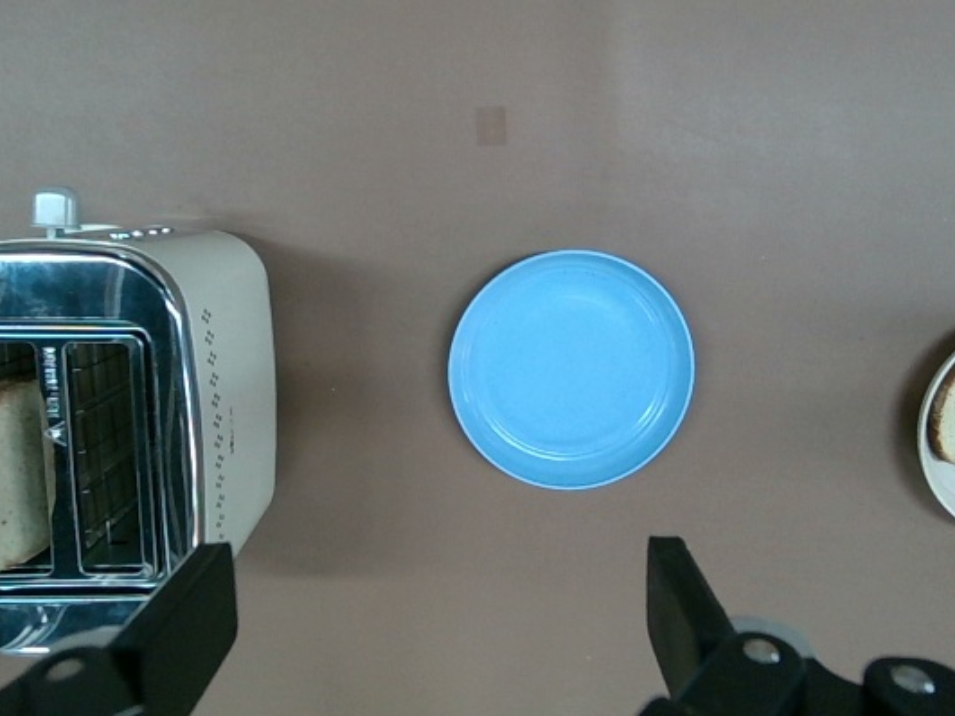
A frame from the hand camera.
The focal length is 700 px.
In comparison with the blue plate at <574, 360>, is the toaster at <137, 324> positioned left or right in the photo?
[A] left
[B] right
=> A
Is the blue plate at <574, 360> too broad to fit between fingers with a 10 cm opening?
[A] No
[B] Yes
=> B
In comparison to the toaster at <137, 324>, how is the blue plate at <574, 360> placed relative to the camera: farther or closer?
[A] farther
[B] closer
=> A
